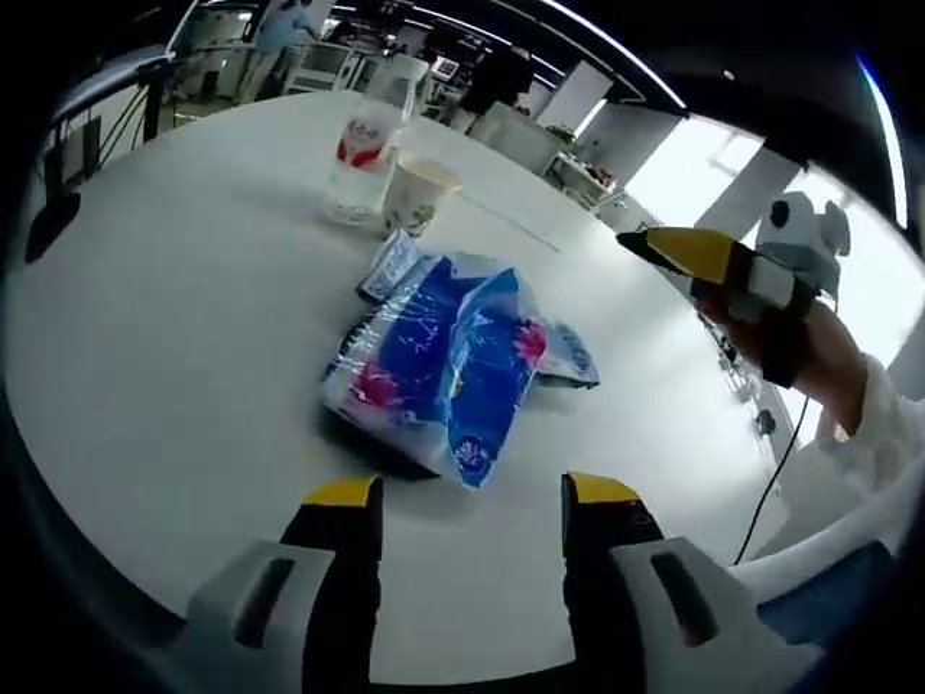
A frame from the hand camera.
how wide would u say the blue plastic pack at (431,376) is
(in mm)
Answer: 109
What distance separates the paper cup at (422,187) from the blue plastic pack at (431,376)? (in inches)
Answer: 7.0
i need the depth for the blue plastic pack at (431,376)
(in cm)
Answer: 14.8
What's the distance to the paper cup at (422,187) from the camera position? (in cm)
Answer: 23.9
